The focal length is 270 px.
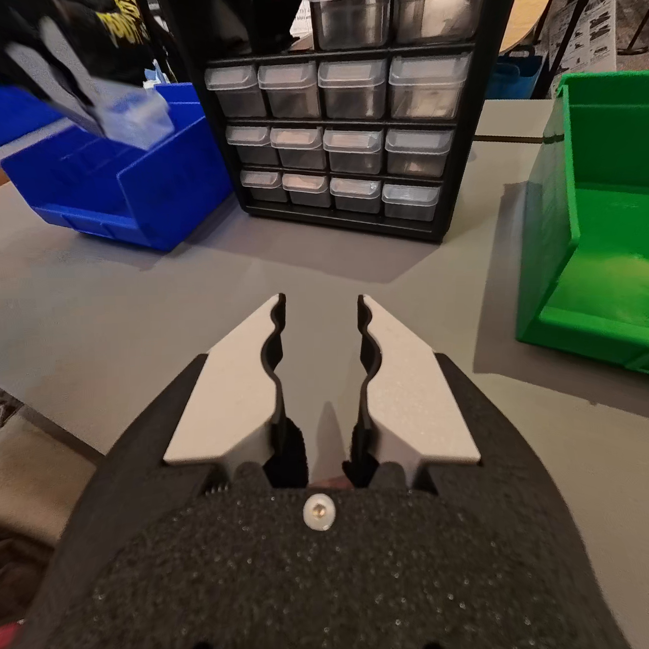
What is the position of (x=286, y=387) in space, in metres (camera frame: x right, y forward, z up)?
(-0.032, 0.226, -0.052)

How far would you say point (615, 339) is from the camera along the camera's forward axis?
16.8 cm

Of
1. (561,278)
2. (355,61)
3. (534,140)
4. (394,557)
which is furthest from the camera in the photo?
(534,140)

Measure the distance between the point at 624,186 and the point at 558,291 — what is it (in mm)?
194

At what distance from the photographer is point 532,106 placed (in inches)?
18.76

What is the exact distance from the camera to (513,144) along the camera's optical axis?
0.412 metres

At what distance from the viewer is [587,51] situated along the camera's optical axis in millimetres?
1486

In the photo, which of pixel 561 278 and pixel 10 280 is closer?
pixel 561 278

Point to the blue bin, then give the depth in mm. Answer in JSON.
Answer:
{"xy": [123, 189], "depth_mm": 276}

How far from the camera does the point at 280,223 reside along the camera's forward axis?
36.4 cm

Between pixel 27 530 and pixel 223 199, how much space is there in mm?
416

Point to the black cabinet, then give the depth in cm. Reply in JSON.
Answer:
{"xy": [340, 140], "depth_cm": 25.6}

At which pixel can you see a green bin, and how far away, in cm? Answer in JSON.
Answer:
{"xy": [597, 210], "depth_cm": 30.3}

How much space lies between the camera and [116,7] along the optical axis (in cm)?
91.0

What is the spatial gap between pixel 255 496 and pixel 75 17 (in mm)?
1528

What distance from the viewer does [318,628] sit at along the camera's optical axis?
3.8cm

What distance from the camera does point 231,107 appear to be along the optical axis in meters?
0.283

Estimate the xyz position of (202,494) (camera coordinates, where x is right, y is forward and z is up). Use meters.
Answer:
(-0.025, 0.056, -0.035)

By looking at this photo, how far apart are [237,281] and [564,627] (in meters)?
0.314

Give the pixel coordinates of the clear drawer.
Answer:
[137, 119]

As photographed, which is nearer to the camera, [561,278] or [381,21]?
[381,21]

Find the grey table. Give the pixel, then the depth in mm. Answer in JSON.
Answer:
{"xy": [175, 316], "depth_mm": 289}
